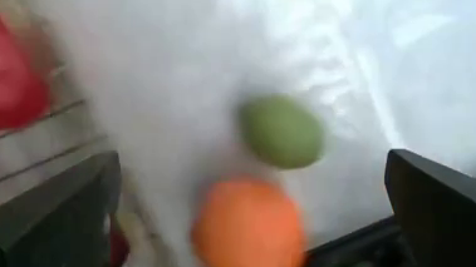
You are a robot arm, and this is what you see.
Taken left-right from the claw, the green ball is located 3.0 cm right.
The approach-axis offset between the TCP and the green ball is 13.2 cm.
